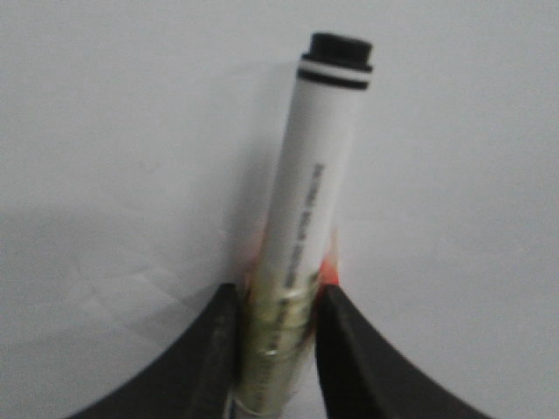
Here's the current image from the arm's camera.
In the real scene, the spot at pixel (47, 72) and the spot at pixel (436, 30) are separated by 9.7 cm, point to point.
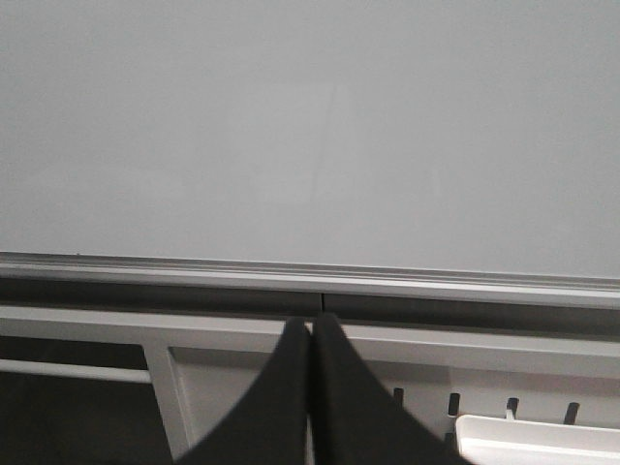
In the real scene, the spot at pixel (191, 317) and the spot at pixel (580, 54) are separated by 29.3 cm, point to point.
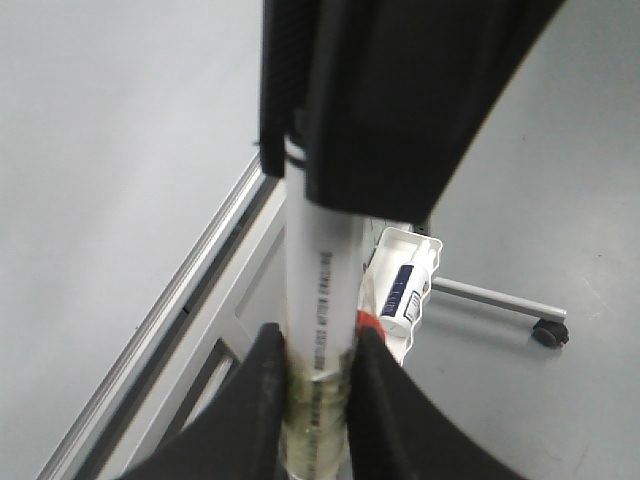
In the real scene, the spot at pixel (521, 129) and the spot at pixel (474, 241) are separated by 40.1 cm, point to point.
